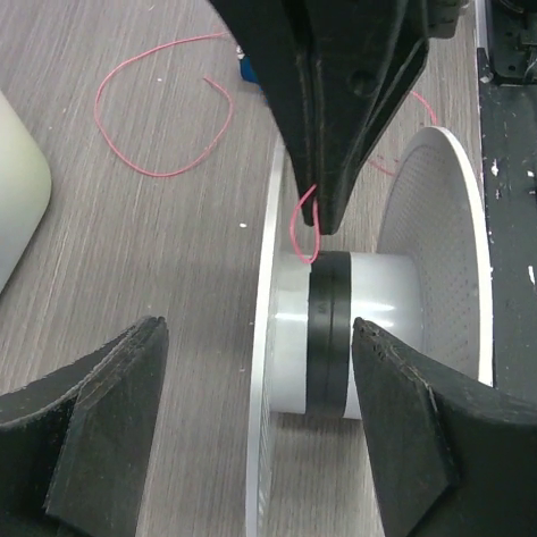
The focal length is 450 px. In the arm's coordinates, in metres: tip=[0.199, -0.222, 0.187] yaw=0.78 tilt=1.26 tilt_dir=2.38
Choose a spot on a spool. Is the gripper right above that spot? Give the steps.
Spool: at (422, 286)
Going straight down, the gripper lands at: (258, 329)
Gap right in the picture ≈ 0.066 m
Gap up in the picture ≈ 0.025 m
Picture right, in the arm's axes = (cos(yaw), sin(yaw)) = (cos(0.78), sin(0.78)) = (0.711, 0.703)
Picture up, in the arm's axes = (-sin(yaw), cos(yaw)) = (-0.703, 0.711)
Move = gap right × picture right + gap up × picture up = 0.066 × (0.711, 0.703) + 0.025 × (-0.703, 0.711) = (0.029, 0.064) m
Goal = tip + move = (0.199, -0.222) + (0.029, 0.064) = (0.228, -0.158) m
Length of the move = √(0.029² + 0.064²) = 0.070 m
Lined up (within 0.02 m)? 0.070 ≥ 0.02, so no
